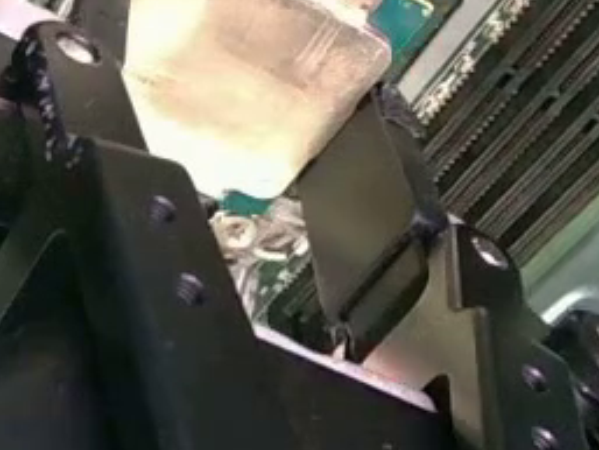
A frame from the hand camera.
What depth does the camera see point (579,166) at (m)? Depth: 0.187 meters.
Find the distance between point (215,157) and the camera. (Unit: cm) The camera is 15.5 centimeters from point (215,157).
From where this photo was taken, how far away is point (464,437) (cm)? Estimated at 9.1 centimeters.
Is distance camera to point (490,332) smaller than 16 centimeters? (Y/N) Y.
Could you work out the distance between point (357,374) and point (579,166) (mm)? Estimated: 107 millimeters.
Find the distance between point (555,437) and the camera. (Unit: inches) 3.6 inches, roughly.
